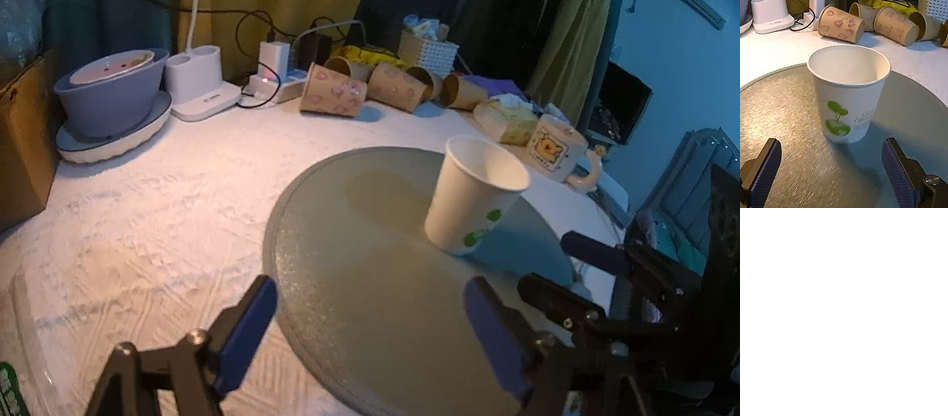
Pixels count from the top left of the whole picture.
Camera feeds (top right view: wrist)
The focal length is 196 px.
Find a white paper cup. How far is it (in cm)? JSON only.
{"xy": [850, 94], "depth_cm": 14.9}
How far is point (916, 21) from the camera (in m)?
0.407
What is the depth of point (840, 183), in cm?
16.1
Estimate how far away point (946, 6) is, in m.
0.418
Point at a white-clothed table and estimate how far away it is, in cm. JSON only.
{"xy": [945, 72], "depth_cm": 32.2}
